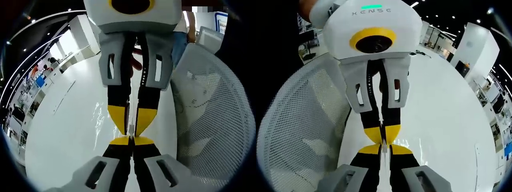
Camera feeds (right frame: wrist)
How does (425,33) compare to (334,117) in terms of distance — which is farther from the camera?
(425,33)

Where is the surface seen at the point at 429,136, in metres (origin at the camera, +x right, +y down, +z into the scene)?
(0.144, 0.127, 0.238)

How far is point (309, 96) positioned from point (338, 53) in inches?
6.52

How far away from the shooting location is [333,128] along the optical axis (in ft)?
0.634

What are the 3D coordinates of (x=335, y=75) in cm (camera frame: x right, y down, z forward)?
(-13.9, -6.0, 22.7)

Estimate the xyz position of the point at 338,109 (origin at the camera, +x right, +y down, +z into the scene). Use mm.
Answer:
(-124, 36, 225)

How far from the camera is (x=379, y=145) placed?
0.099 meters

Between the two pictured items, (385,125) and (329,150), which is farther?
(329,150)

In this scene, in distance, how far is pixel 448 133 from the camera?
10.10 inches

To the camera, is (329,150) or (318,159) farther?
(329,150)

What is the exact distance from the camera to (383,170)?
0.155 meters

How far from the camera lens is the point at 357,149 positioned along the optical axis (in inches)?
7.00

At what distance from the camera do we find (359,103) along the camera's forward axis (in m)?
0.109

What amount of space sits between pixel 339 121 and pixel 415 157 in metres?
0.227

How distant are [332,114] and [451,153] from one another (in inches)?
15.80

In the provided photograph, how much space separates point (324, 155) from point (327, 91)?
159 mm

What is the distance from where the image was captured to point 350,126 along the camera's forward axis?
21.4 centimetres

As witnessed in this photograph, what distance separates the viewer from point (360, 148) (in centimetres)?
18.2

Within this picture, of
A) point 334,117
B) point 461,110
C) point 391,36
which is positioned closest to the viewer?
point 391,36

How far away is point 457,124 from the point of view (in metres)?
0.295

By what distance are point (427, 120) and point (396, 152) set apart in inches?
9.55

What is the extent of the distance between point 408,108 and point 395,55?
23.7 cm

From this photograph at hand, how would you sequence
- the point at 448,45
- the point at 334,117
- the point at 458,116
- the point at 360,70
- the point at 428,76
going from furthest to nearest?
1. the point at 448,45
2. the point at 428,76
3. the point at 458,116
4. the point at 334,117
5. the point at 360,70
